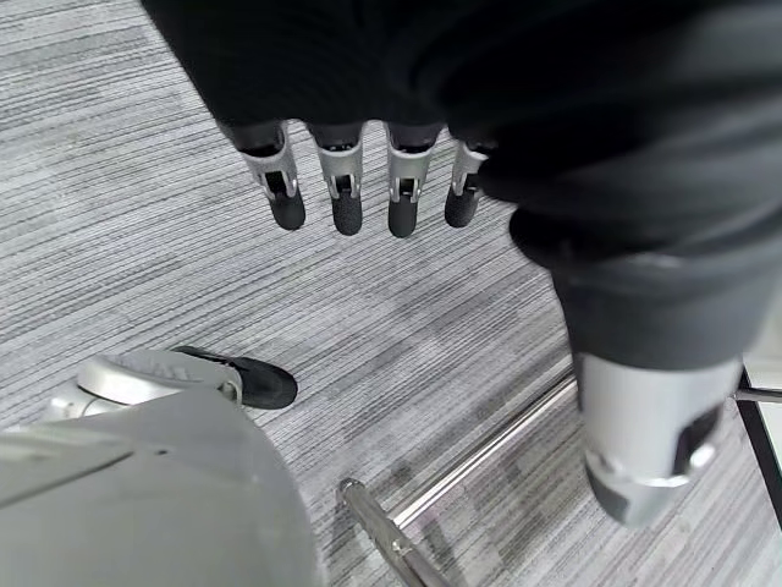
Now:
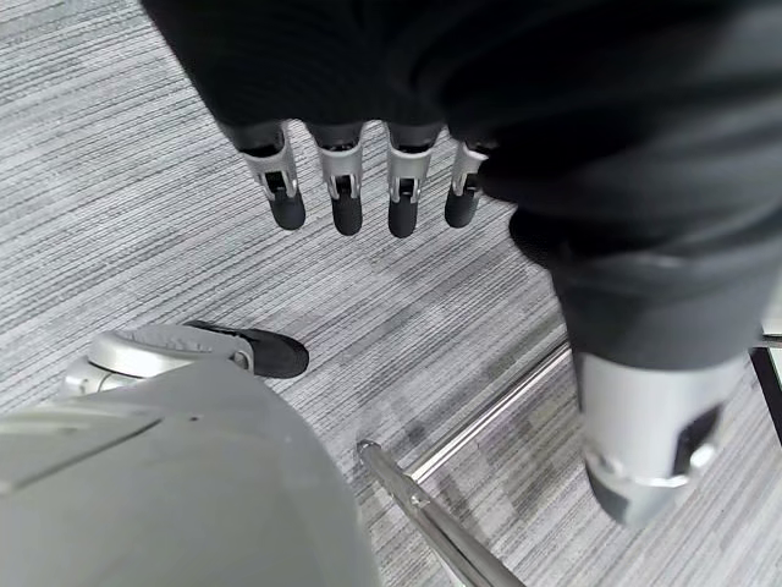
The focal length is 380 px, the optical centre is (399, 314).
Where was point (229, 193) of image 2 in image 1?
[231, 223]
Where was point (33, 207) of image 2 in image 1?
[35, 225]
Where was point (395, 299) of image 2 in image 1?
[388, 333]
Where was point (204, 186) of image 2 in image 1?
[207, 215]
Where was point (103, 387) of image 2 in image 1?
[87, 412]
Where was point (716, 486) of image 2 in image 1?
[707, 542]
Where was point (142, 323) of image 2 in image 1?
[131, 346]
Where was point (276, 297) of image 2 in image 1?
[269, 327]
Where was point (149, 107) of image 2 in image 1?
[161, 137]
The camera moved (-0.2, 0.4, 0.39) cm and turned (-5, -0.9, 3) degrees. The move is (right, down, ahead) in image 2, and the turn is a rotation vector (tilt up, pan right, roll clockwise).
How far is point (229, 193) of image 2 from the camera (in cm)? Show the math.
Match in image 1: (231, 223)
Lens distortion: small
With the camera's turn undone = (231, 223) rotated by (5, 0.9, -3) degrees = (229, 197)
Disparity in y = 197 - 193 = 4 px, too small to triangulate
Estimated depth ≈ 56.2 cm
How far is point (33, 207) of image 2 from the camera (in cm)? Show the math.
Match in image 1: (35, 225)
Lens distortion: small
With the camera's turn undone = (35, 225) rotated by (5, 0.9, -3) degrees = (33, 210)
Disparity in y = 210 - 207 = 3 px, too small to triangulate
Estimated depth ≈ 48.4 cm
